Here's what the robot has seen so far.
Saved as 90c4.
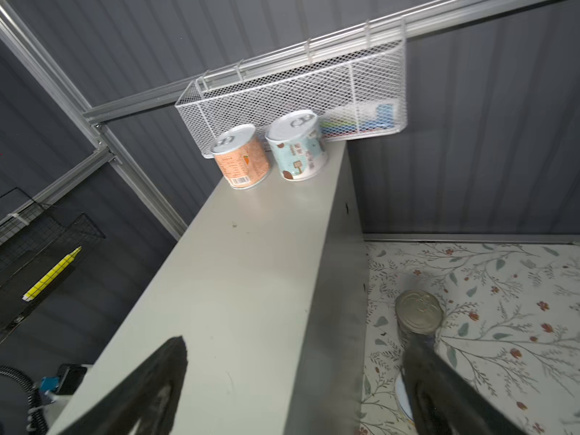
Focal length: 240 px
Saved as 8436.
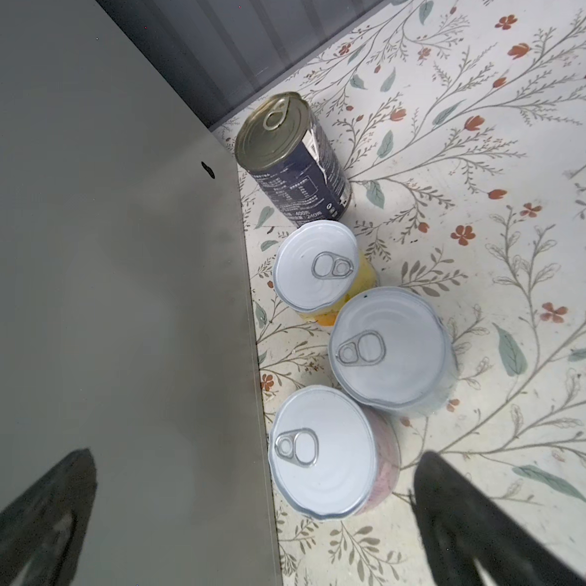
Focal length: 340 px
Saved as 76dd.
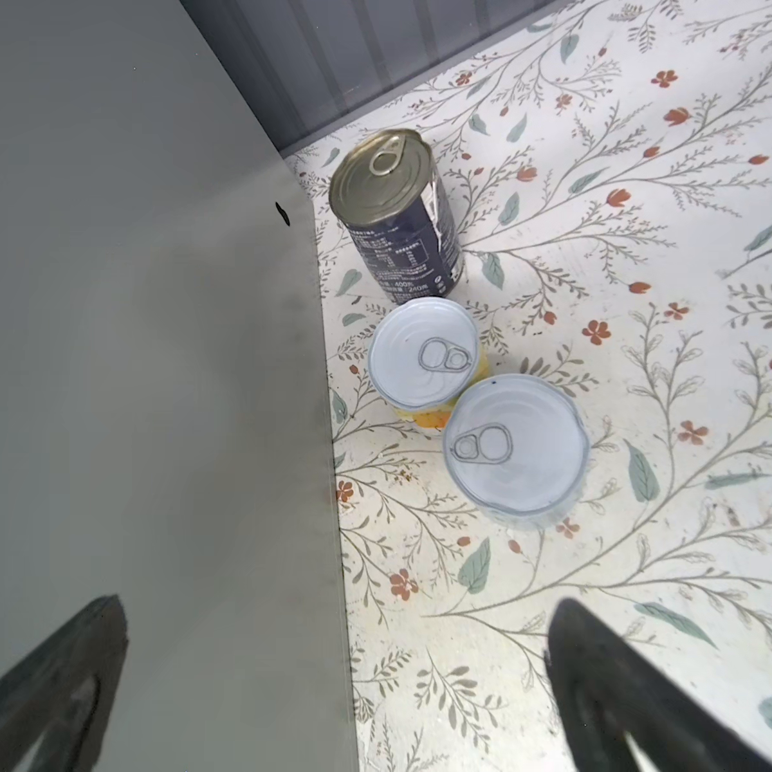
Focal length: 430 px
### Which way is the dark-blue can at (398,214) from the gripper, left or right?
right

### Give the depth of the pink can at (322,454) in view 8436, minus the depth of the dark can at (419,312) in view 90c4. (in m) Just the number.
-0.195

